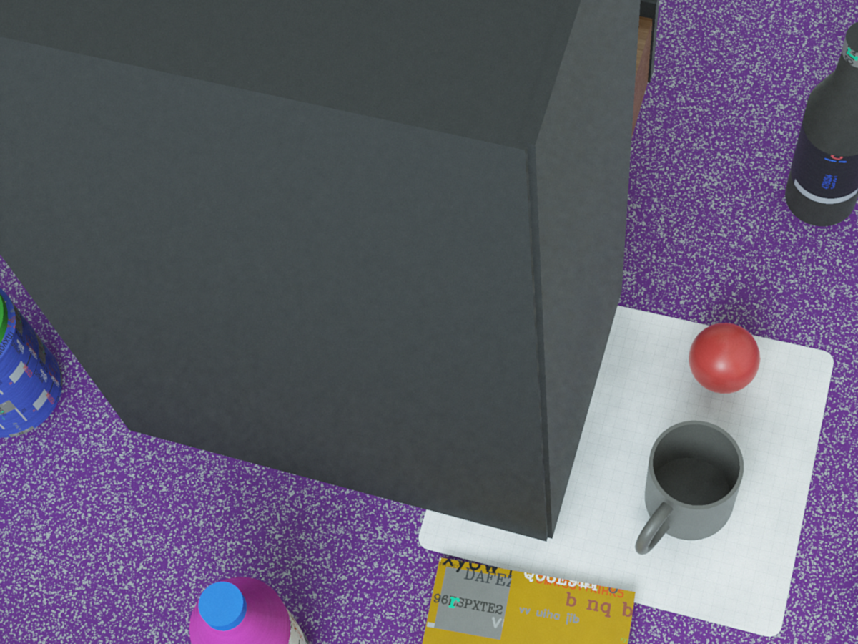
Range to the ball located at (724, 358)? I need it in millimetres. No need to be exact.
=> 1207 mm from the camera.
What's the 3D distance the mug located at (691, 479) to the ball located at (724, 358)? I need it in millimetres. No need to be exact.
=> 100 mm or so.
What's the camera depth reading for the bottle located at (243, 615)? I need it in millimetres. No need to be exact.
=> I'd estimate 1025 mm.
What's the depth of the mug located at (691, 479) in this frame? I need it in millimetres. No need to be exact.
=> It's about 1220 mm away.
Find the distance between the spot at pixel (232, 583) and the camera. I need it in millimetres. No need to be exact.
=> 1068 mm from the camera.
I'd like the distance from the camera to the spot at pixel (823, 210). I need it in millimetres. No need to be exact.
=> About 1284 mm from the camera.
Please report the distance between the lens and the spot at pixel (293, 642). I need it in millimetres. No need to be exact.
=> I'd estimate 1097 mm.
